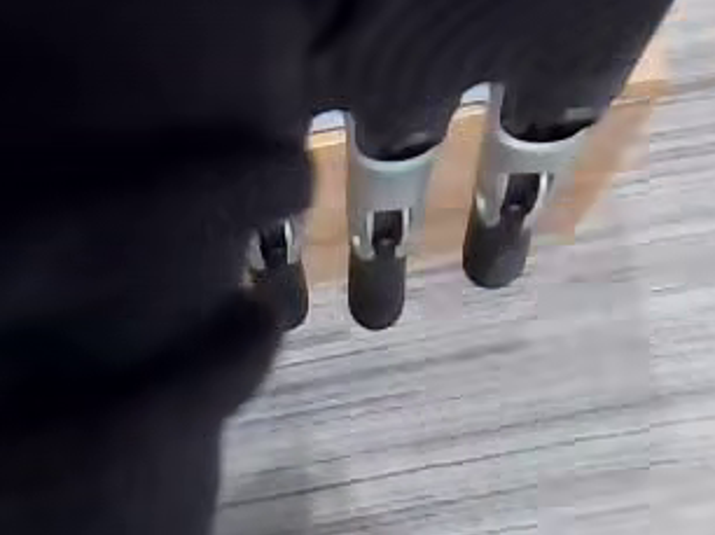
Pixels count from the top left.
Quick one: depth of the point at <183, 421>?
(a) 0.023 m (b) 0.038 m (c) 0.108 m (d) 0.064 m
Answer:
d
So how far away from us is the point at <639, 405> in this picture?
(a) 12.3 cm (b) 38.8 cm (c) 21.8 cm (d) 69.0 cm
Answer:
d
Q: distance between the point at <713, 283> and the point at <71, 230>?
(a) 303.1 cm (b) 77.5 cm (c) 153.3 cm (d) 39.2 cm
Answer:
b
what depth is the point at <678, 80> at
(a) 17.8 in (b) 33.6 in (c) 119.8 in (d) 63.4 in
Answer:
b
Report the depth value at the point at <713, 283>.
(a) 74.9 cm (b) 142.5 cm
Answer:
a
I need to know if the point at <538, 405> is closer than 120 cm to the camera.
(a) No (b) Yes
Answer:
b
